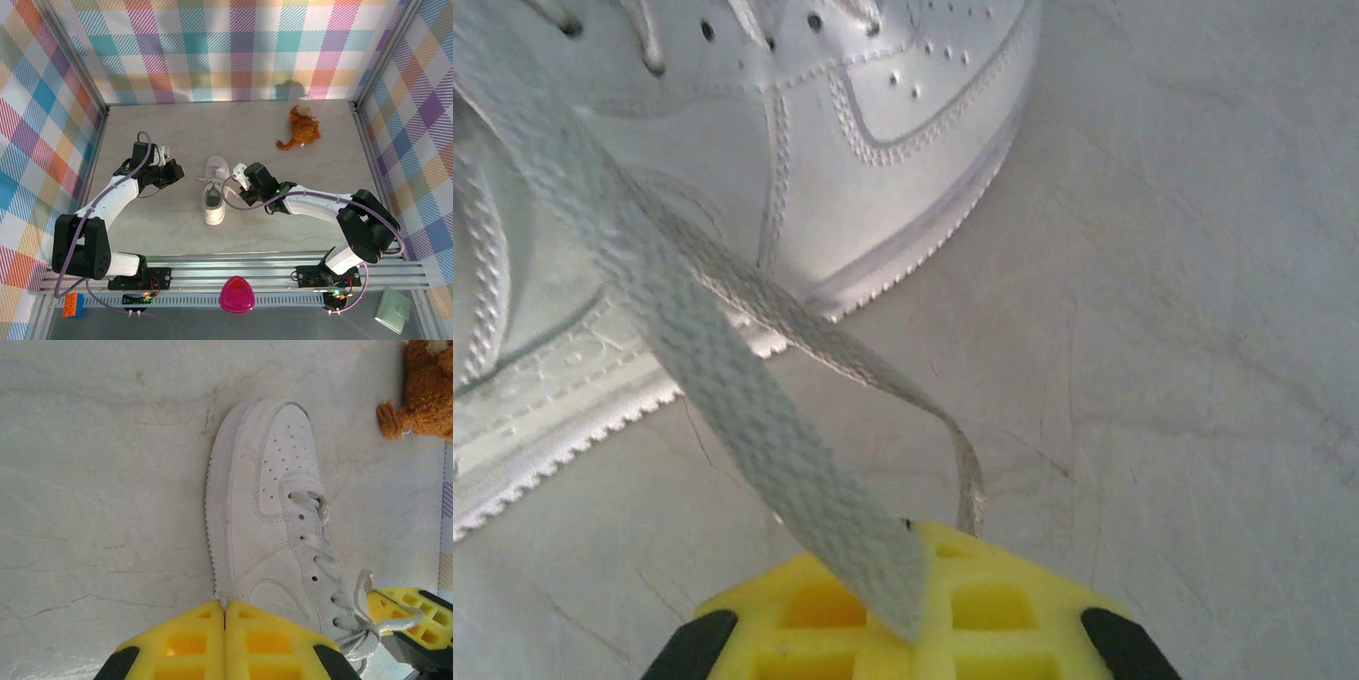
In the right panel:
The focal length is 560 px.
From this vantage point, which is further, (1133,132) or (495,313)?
(1133,132)

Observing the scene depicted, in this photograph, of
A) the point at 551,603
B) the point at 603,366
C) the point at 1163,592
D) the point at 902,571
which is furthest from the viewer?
the point at 1163,592

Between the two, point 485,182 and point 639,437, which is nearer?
point 485,182

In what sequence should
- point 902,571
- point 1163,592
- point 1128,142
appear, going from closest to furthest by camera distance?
point 902,571 → point 1163,592 → point 1128,142

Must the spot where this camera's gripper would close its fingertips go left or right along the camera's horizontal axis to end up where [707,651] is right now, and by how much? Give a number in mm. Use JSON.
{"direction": "left", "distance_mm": 21}

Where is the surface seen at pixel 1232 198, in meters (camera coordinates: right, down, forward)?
(0.130, -0.056, 0.215)

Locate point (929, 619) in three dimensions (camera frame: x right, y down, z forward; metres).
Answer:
(0.003, 0.031, 0.062)

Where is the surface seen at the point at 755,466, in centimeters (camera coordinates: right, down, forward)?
(-1.6, 1.4, 6.0)

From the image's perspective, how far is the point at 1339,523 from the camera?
18.5 centimetres

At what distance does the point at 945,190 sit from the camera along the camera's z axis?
15.7 centimetres

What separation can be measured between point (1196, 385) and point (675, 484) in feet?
0.554

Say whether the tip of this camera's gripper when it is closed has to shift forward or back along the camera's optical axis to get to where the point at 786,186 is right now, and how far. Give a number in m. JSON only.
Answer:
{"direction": "forward", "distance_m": 0.027}

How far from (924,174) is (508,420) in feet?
0.352

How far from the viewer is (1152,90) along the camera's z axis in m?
0.223

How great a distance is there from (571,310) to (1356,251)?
271 mm

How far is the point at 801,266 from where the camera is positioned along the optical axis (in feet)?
0.431

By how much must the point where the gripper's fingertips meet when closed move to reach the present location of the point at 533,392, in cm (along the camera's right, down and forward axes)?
(-6.5, -2.6, 0.3)

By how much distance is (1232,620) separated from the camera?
16.9cm

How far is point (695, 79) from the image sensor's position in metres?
0.101

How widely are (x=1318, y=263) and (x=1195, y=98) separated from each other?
0.269 ft

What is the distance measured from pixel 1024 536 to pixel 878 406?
0.189 feet

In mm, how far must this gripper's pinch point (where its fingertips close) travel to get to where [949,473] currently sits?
74

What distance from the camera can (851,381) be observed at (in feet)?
0.545

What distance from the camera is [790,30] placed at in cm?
11.3

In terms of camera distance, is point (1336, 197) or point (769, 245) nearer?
point (769, 245)

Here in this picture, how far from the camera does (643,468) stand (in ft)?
0.492
